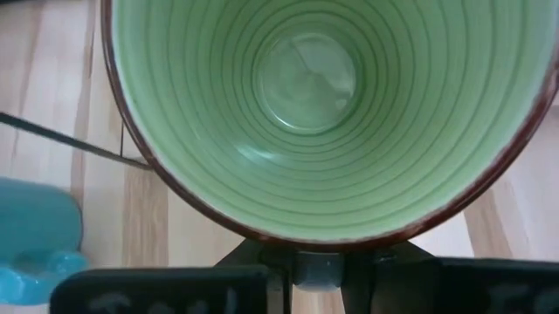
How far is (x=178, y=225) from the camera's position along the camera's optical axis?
0.870ft

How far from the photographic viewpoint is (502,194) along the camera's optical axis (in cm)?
23.7

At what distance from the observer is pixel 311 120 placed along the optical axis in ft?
0.426

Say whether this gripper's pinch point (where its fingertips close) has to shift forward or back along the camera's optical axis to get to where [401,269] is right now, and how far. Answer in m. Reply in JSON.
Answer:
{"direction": "back", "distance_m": 0.055}

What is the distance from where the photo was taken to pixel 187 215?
0.267m

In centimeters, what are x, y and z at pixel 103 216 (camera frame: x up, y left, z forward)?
(-5.7, 17.3, 27.6)

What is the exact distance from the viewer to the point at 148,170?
0.279 m

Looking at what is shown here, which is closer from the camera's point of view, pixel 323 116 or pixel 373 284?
pixel 373 284

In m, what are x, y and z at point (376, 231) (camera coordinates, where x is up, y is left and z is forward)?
(-0.017, -0.022, 0.065)

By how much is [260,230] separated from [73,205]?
0.288m

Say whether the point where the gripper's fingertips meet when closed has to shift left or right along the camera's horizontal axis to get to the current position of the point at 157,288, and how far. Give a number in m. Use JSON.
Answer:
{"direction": "left", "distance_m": 0.026}

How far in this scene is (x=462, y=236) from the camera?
234 mm

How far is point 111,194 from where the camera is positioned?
0.280 m

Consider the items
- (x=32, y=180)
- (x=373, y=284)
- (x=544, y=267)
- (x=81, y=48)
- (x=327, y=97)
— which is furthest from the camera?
(x=81, y=48)

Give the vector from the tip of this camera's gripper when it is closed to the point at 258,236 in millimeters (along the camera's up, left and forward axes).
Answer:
(0, 16, -43)

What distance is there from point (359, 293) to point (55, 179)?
0.334 metres

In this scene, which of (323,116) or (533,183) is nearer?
(323,116)

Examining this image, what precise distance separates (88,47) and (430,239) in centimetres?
40.9

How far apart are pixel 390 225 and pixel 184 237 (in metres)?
0.235

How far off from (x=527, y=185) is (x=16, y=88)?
0.529 m

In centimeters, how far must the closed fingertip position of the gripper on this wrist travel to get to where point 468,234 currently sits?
19.7

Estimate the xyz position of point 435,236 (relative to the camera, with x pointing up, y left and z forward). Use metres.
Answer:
(-0.066, -0.130, 0.237)

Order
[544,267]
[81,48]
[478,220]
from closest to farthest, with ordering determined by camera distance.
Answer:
1. [544,267]
2. [478,220]
3. [81,48]

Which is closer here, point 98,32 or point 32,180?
point 32,180

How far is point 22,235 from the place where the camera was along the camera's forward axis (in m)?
0.211

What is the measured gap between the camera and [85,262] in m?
0.255

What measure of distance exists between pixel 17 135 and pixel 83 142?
0.192m
